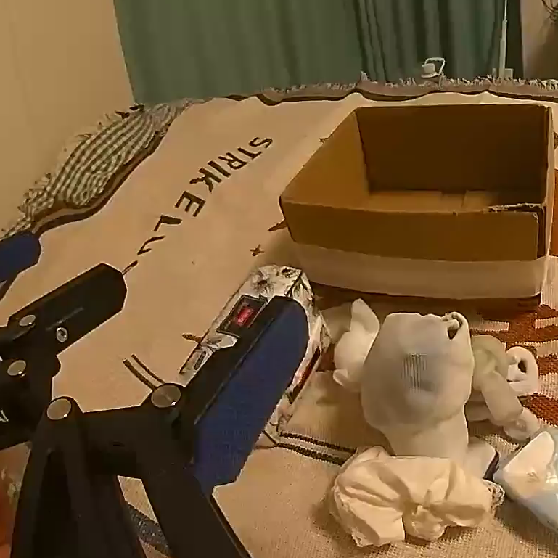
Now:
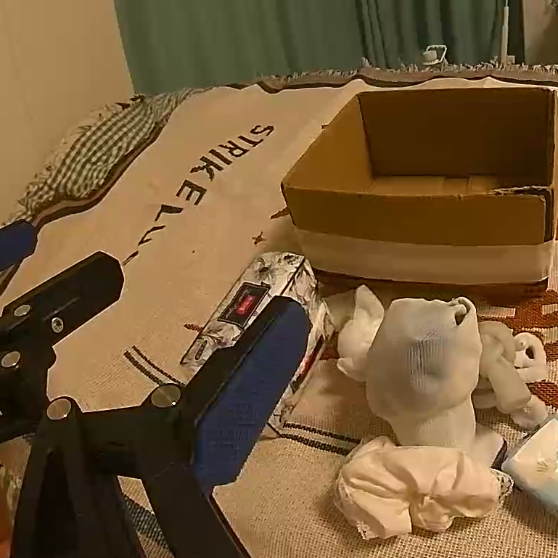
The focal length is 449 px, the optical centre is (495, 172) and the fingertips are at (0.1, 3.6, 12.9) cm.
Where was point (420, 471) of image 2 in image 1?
[414, 481]
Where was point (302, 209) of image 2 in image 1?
[299, 223]
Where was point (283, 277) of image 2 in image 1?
[281, 290]
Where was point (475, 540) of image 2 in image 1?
[467, 548]
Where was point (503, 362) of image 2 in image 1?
[496, 376]
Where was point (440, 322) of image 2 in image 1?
[433, 336]
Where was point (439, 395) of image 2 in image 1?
[433, 408]
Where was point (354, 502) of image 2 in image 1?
[349, 510]
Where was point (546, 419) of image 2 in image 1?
[537, 432]
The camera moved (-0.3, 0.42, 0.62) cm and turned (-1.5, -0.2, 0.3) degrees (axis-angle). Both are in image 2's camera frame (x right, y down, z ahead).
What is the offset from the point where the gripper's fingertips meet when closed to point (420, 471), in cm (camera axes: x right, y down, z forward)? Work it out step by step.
In image 1: (414, 481)
Lens distortion: too large to triangulate
Depth ≈ 19.3 cm
Right of the camera ≈ -3.9 cm
Down from the camera ≈ 15.6 cm
Offset = (right, down, depth) - fingertips = (-3.9, 15.6, 19.3) - (0.1, 3.6, 12.9) = (-4.0, 12.0, 6.4) cm
Would closing now pinch that exact spot? no
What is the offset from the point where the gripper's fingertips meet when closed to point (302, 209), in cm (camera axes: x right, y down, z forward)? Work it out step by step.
In image 1: (299, 223)
Lens distortion: too large to triangulate
Depth ≈ 33.1 cm
Right of the camera ≈ -15.3 cm
Down from the camera ≈ 2.9 cm
Offset = (right, down, depth) - fingertips = (-15.3, 2.9, 33.1) - (0.1, 3.6, 12.9) = (-15.4, -0.7, 20.2) cm
Would closing now pinch that exact spot? no
